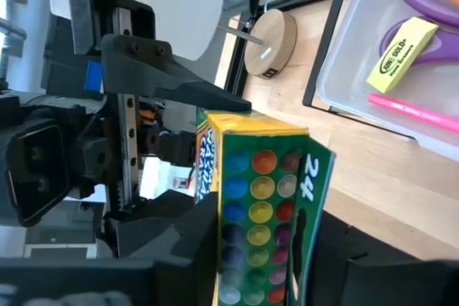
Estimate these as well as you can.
Q: Measure the width of the yellow eraser from the image. (in cm)
A: 2.0cm
Q: Estimate how far from the lens the yellow eraser is. (in cm)
A: 18.7cm
Q: Please report the distance between the lens and the pink pen. (in cm)
A: 17.2cm
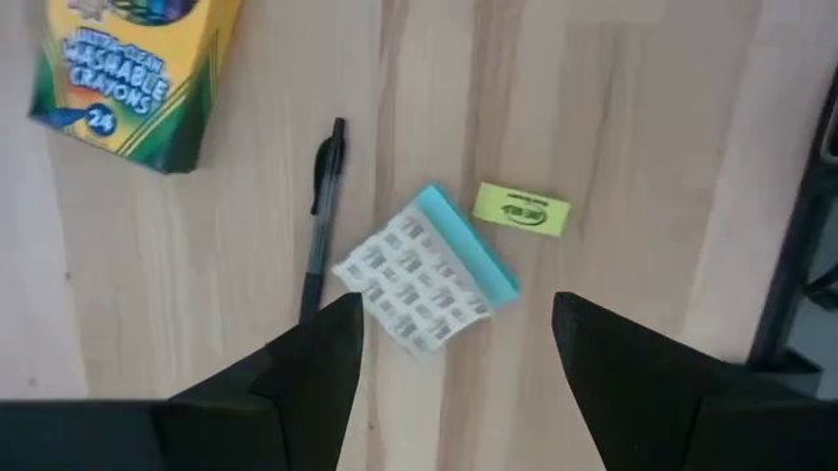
Q: Measure the width of the pastel eraser block from the image. (in cm)
A: 2.0cm
Q: Estimate how far from the lens the green-yellow crayon box is. (in cm)
A: 19.9cm
Q: Please report the distance between the lens and the pastel eraser block. (in cm)
A: 23.0cm
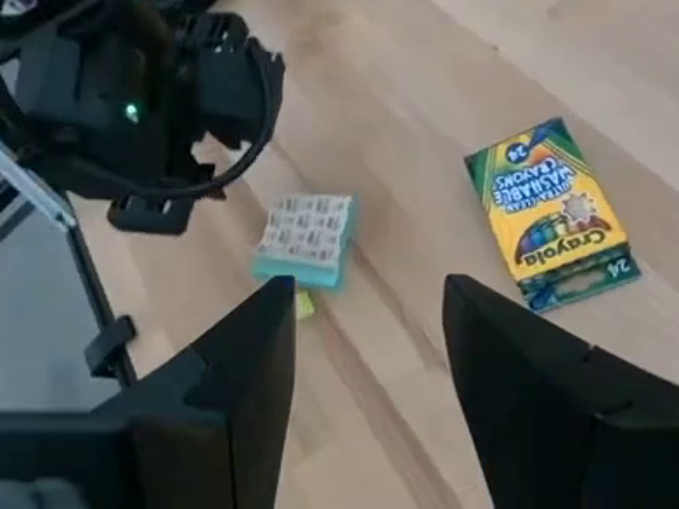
Q: Measure the width of the green-yellow crayon box from the image. (in cm)
A: 7.2cm
Q: Estimate how far from the lens the green-yellow crayon box is. (in cm)
A: 36.2cm
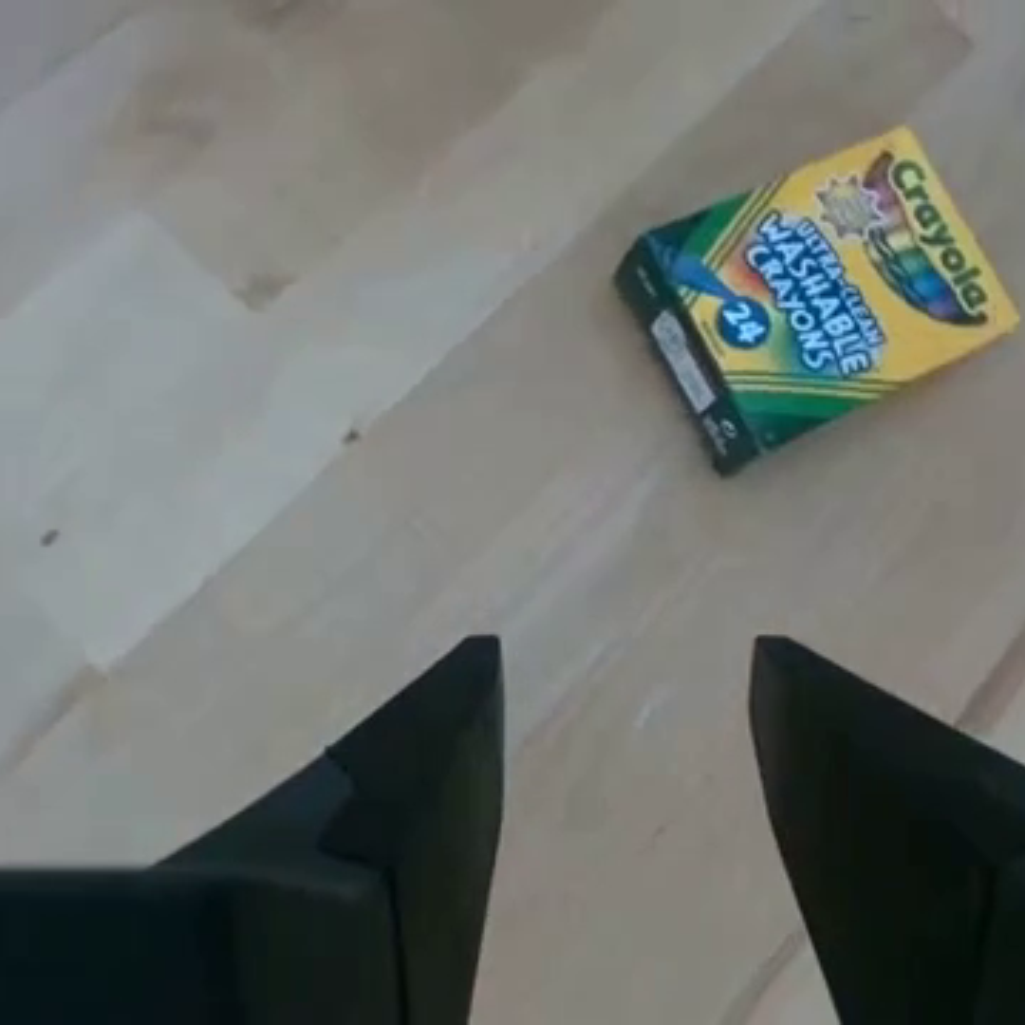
Q: Measure the width of the crayon box from the image. (in cm)
A: 6.9cm
Q: Estimate how far from the lens the crayon box is. (in cm)
A: 26.5cm
